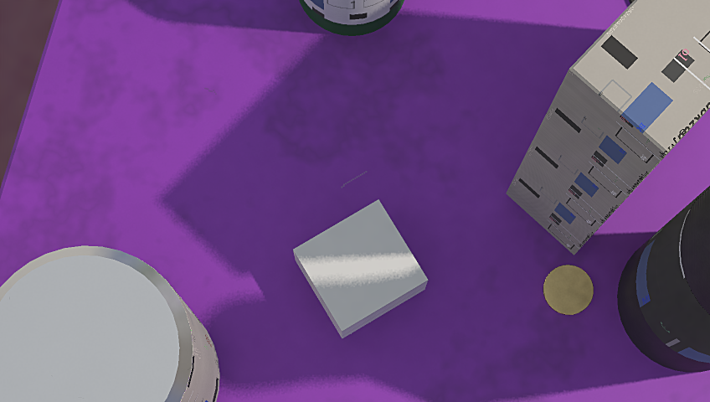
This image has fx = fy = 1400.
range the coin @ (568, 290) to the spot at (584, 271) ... 1cm
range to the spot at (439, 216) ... 59cm
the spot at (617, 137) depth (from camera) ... 44cm
